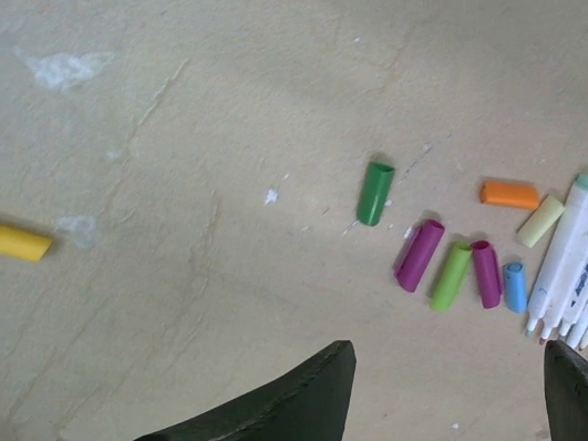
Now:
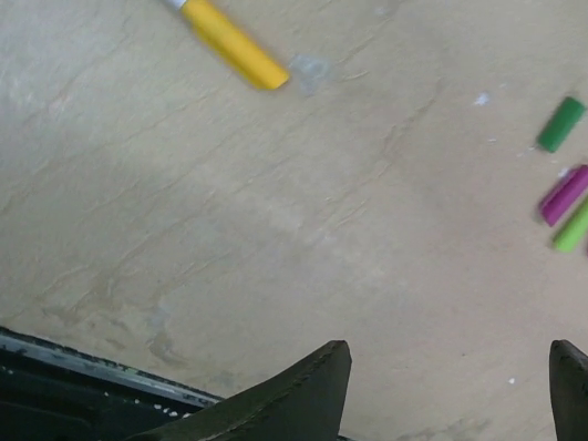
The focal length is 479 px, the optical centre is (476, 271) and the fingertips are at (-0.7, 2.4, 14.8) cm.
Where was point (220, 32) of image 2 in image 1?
out of view
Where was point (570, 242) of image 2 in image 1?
[448, 297]
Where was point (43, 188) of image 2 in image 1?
out of view
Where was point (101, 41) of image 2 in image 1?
out of view
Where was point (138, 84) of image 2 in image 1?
out of view
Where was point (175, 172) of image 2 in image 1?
[9, 341]
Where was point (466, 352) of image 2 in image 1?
[388, 413]
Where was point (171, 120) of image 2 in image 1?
out of view
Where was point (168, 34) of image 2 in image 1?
out of view
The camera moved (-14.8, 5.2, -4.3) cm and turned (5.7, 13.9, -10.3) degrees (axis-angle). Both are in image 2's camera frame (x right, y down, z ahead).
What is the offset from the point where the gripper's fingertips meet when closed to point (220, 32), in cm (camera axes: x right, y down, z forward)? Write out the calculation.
In image 1: out of view, so can't triangulate
Depth ≈ 18.3 cm
Right of the camera = (x - centre x) × depth / focal length = (220 - 476) × 18.3 / 479 = -9.8 cm
Down from the camera = (y - centre y) × depth / focal length = (32 - 271) × 18.3 / 479 = -9.1 cm
From the fingertips = (right, down, depth) - fingertips = (-9.8, -9.1, 18.3) - (-0.7, 2.4, 14.8) = (-9.1, -11.5, 3.5) cm
Between the fingers? no
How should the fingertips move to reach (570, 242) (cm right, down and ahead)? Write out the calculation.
In image 1: (448, 297)
Lens distortion: small
Without the rotation = (448, 297) rotated by (-5.7, -13.9, 10.3) degrees = (318, 331)
Shift in x = 318 - 570 = -252 px
Pixels from centre = 318 - 476 = -158 px
Depth = (focal length × move right - pixels from centre × move ahead) / shift = (479 × (-14.8) - (-158) × (-4.3)) / (-252) = (-7089.2 - 679.4) / (-252) = -7768.6 / (-252) = 30.8 cm
Right of the camera = (x - centre x) × depth / focal length = (570 - 476) × 30.8 / 479 = 6.0 cm
Down from the camera = (y - centre y) × depth / focal length = (242 - 271) × 30.8 / 479 = -1.9 cm
From the fingertips = (right, down, depth) - fingertips = (6.0, -1.9, 30.8) - (-0.7, 2.4, 14.8) = (6.7, -4.3, 16.0) cm
Between the fingers? no
